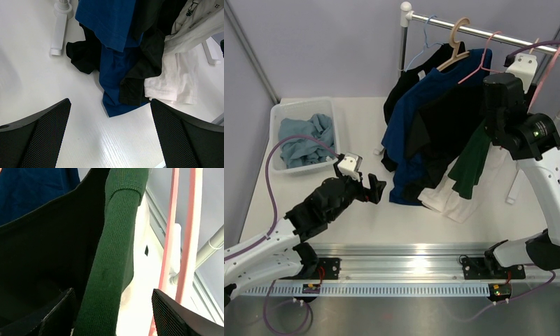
> Is the gap between the fingertips and the green t-shirt located at (107,258) smaller than 0.081 m? True or false?
True
